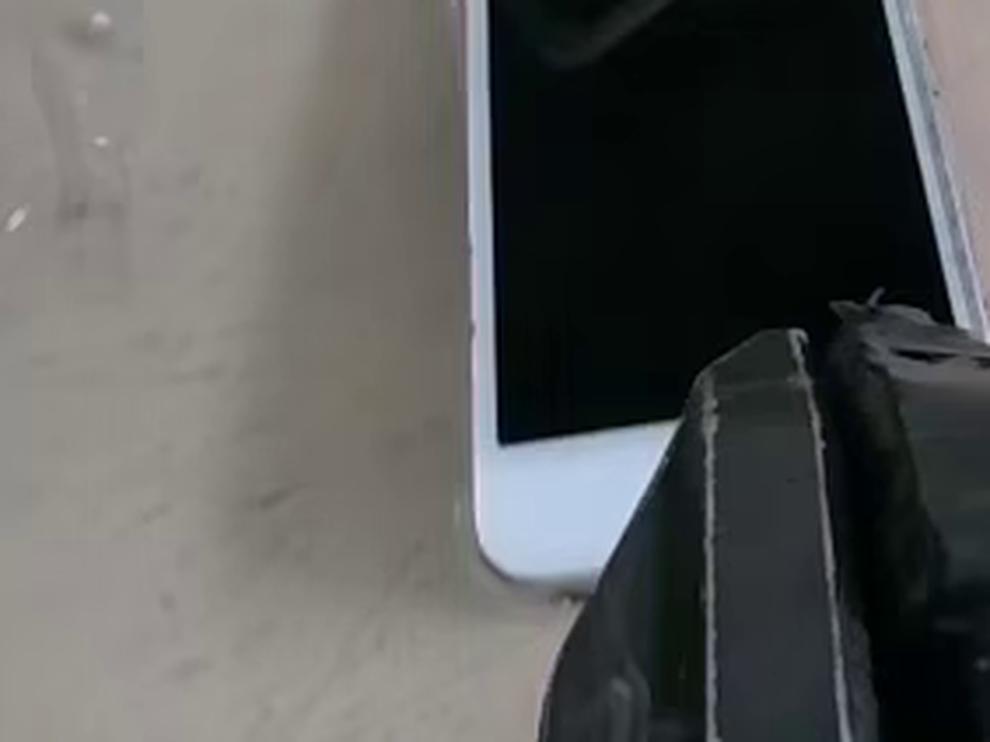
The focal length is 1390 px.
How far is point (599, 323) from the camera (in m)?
0.162
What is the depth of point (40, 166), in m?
0.191
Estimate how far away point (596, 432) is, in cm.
15.6
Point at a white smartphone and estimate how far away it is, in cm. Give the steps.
Location: (767, 57)
Opposite edges: (469, 188), (933, 118)
Span in pixels = √((933 - 469)² + (188 - 118)²) = 469 px
True span ≈ 5.9 cm
Distance from the camera = focal length × true span / span in pixels = 1390 × 5.9 / 469 = 17.5 cm
